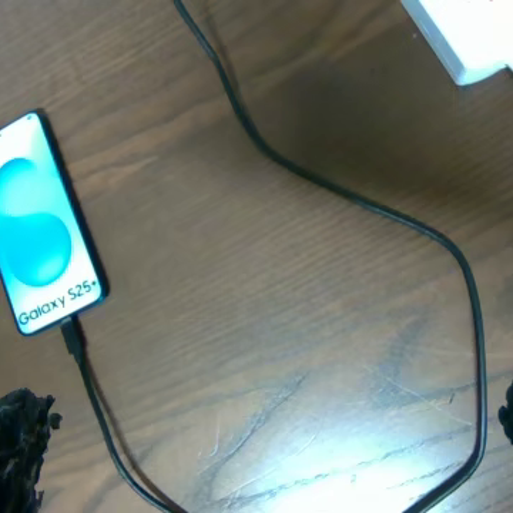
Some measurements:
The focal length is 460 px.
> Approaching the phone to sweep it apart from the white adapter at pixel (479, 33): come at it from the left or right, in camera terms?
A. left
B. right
B
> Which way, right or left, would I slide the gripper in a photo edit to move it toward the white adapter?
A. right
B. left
A
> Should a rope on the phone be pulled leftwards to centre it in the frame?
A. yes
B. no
B
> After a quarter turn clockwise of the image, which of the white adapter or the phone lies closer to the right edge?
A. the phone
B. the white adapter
B
